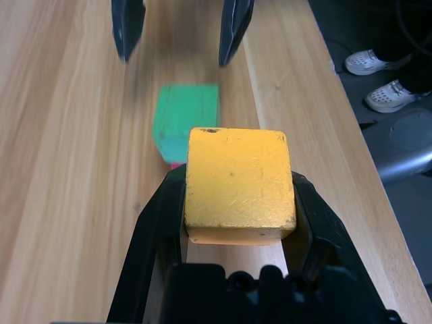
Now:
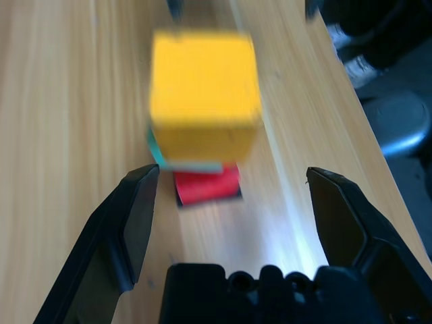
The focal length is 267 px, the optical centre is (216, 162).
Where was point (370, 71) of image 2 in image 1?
[406, 95]
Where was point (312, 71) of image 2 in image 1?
[309, 85]
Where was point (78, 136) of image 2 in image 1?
[103, 134]
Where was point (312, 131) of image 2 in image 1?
[303, 136]
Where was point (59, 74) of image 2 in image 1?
[94, 87]
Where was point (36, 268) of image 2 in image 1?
[58, 235]
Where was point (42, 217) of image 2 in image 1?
[68, 196]
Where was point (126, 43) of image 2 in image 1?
[150, 63]
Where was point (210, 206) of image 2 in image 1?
hidden
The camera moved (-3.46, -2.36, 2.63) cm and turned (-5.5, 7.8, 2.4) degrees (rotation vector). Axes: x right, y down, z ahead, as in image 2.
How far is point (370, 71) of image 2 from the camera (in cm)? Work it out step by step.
Match in image 1: (406, 95)
Lens distortion: small
Without the rotation = (406, 95) rotated by (5.5, -7.8, -2.4) degrees = (357, 67)
Disparity in x = 357 - 370 = -13 px
Pixels from centre = 357 - 216 = 141 px
Depth = (focal length · move right - pixels from centre · move ahead) / disparity = (267 · (-3.46) - 141 · 2.63) / (-13) = (-923.82 - 370.83) / (-13) = -1294.65 / (-13) = 99.6 cm
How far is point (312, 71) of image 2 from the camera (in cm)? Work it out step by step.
Match in image 1: (309, 85)
Lens distortion: small
Without the rotation = (309, 85) rotated by (5.5, -7.8, -2.4) degrees = (268, 57)
Disparity in x = 268 - 312 = -44 px
Pixels from centre = 268 - 216 = 52 px
Depth = (focal length · move right - pixels from centre · move ahead) / disparity = (267 · (-3.46) - 52 · 2.63) / (-44) = (-923.82 - 136.76) / (-44) = -1060.58 / (-44) = 24.1 cm
